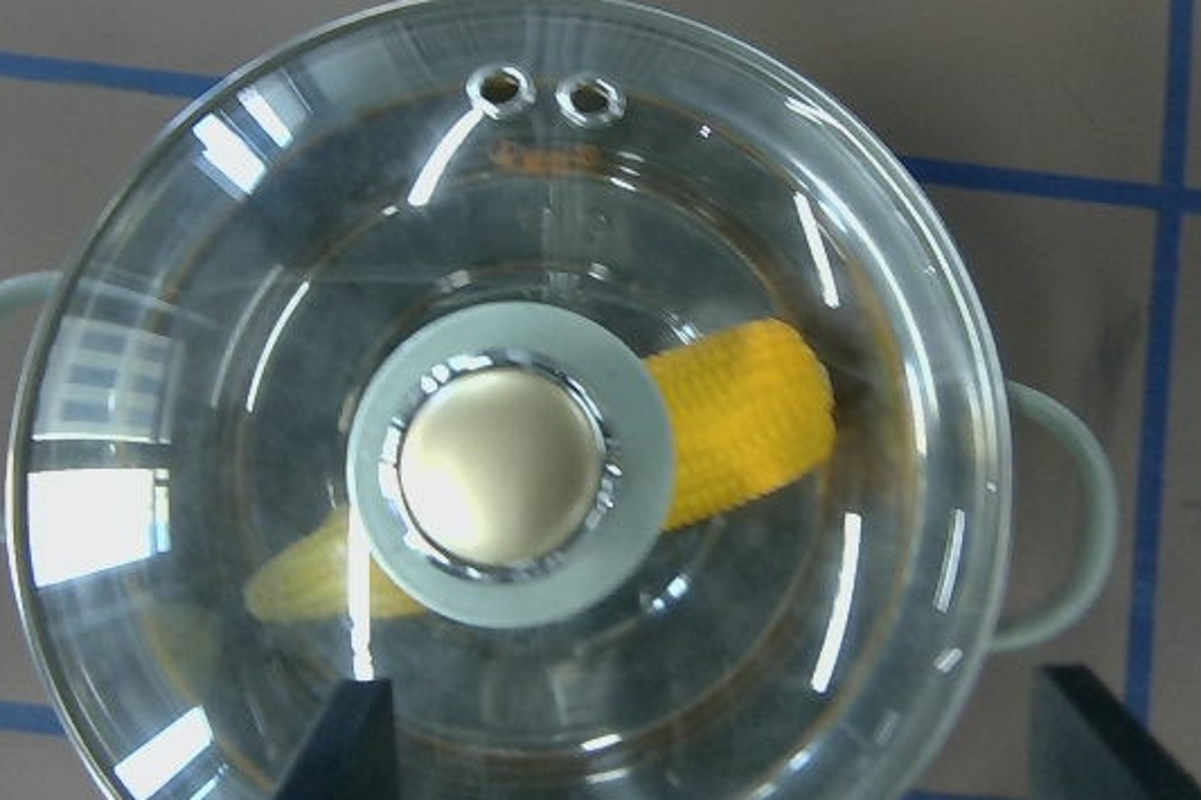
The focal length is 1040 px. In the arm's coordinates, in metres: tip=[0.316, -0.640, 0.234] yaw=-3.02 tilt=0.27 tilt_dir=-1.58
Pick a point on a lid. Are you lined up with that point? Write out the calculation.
Lid: pixel (519, 363)
Where the gripper would land: (652, 591)
Gap right in the image ≈ -0.031 m
Gap up in the image ≈ 0.054 m
Image right, in the arm's axes = (cos(yaw), sin(yaw)) = (cos(-3.02), sin(-3.02)) = (-0.993, -0.121)
Image up, in the arm's axes = (-sin(yaw), cos(yaw)) = (0.121, -0.993)
Move = gap right × image right + gap up × image up = -0.031 × (-0.993, -0.121) + 0.054 × (0.121, -0.993) = (0.037, -0.050) m
Target = tip + move = (0.316, -0.640) + (0.037, -0.050) = (0.353, -0.690) m
Distance to move = √(0.037² + (-0.050)²) = 0.062 m
Lined up (within 0.02 m)? 0.062 ≥ 0.02, so no
